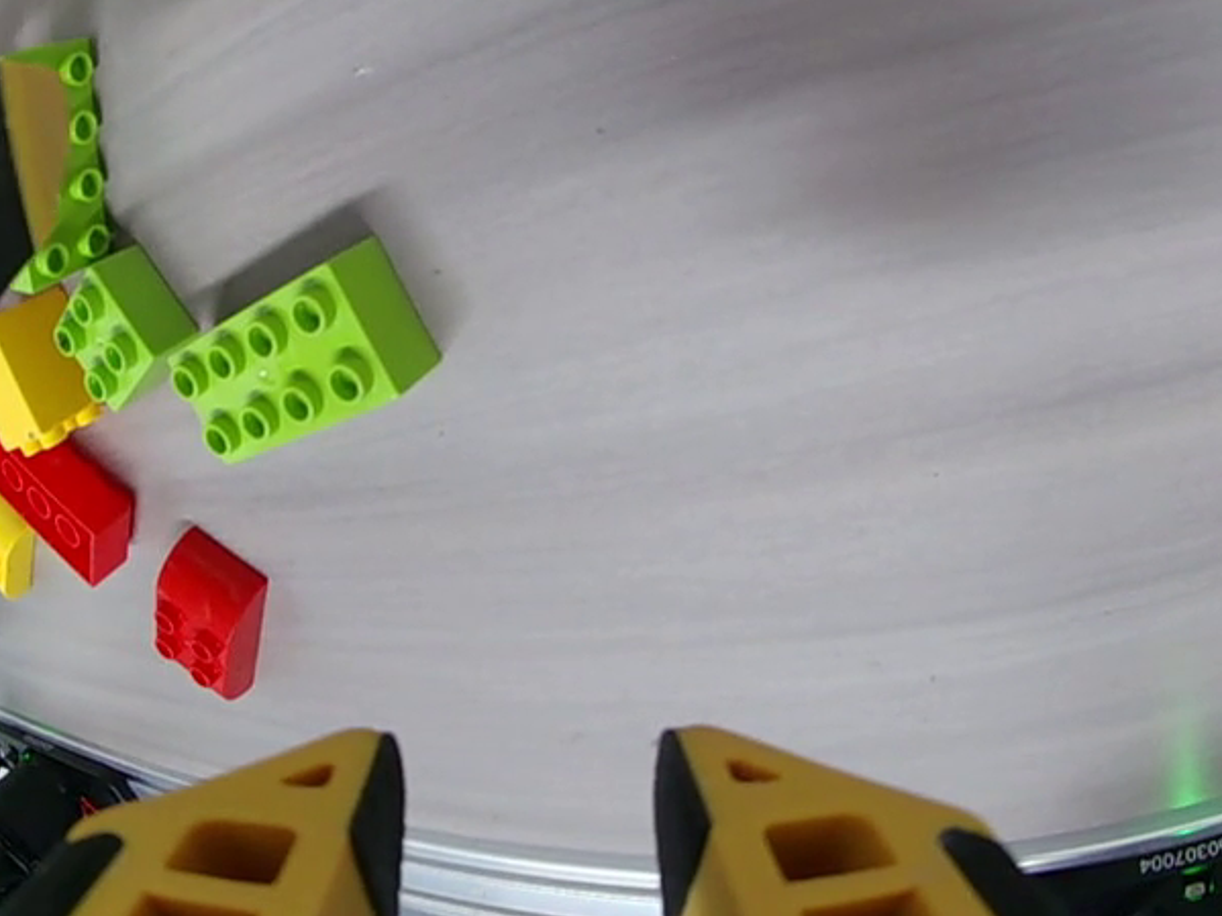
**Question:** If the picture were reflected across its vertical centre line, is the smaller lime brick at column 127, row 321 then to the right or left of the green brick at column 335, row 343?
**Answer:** right

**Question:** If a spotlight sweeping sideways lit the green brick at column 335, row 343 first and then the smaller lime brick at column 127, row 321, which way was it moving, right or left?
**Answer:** left

